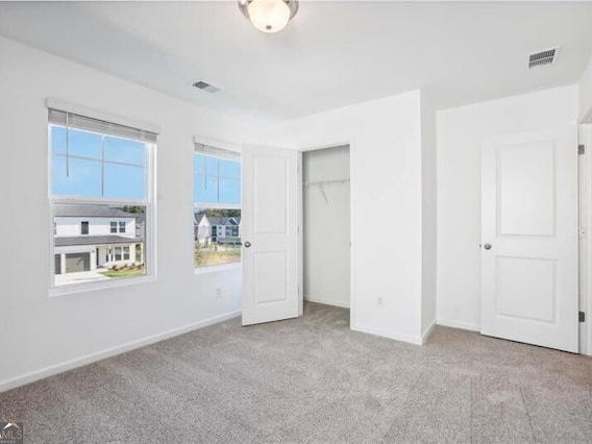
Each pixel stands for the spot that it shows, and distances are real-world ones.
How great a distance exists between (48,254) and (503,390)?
133 inches

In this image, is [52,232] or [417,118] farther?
[417,118]

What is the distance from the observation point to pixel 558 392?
226 cm

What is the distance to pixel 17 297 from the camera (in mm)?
2328

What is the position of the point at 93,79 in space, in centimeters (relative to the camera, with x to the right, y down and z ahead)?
(-166, -116, 273)

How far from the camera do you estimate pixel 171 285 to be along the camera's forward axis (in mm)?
3334

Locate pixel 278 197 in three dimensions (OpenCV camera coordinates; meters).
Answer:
(-0.20, -0.29, 3.94)

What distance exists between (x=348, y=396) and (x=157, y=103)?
2.99 m

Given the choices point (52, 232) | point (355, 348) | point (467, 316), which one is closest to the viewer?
point (52, 232)

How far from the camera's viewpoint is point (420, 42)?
2320mm

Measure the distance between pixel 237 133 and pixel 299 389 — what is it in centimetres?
287

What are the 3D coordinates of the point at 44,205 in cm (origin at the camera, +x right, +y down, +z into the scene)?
(-187, -12, 247)

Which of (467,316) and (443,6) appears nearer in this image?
(443,6)

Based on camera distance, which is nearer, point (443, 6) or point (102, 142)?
point (443, 6)

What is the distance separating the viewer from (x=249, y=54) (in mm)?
2488

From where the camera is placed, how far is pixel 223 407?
2.09 m

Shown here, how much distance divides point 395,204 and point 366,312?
3.76 feet

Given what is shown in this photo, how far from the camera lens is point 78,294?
2653mm

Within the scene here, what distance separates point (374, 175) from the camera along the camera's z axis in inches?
135

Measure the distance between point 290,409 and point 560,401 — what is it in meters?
1.70

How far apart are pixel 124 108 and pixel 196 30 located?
119 cm

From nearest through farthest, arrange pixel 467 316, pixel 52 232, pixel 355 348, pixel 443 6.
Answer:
pixel 443 6 → pixel 52 232 → pixel 355 348 → pixel 467 316

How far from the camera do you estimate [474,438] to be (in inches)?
70.7
